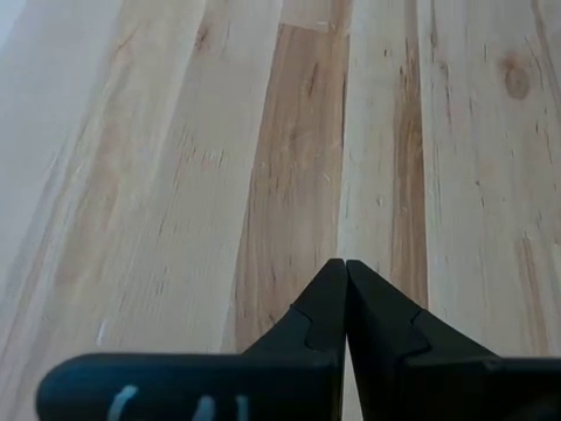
Q: How far is the surface at (x=13, y=337) from me, looking through this camera?
a) 8.3 centimeters
b) 4.6 centimeters
c) 2.5 centimeters
d) 15.0 centimeters
A: d
Q: When you look at this picture and think about how far things are from the camera, which would you say is nearer, the surface at (x=331, y=85) or the surface at (x=485, y=278)?
a) the surface at (x=485, y=278)
b) the surface at (x=331, y=85)
A: a
Q: If I'm looking through this camera, how far away is the surface at (x=182, y=244)?
a) 16.9 centimeters
b) 3.2 centimeters
c) 5.6 centimeters
d) 9.7 centimeters
A: a
Q: The surface at (x=540, y=156) or the surface at (x=131, y=312), which one's closer?
a) the surface at (x=540, y=156)
b) the surface at (x=131, y=312)
A: b
